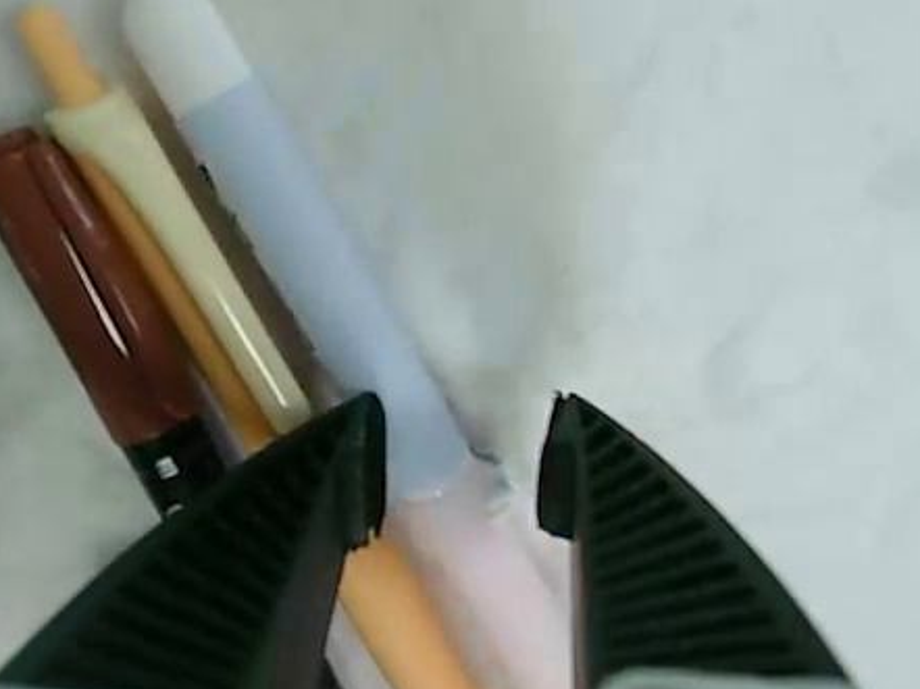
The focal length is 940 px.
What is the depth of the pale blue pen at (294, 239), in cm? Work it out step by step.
True span ≈ 1.2 cm
Endpoints: (258, 260), (338, 215)
Apparent span = sqrt((338 - 258)^2 + (260 - 215)^2) = 92 px
Distance from the camera = focal length * true span / apparent span = 940 * 1.2 / 92 = 12.3 cm
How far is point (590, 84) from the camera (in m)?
0.122
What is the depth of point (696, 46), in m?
0.121
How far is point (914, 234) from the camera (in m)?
0.129
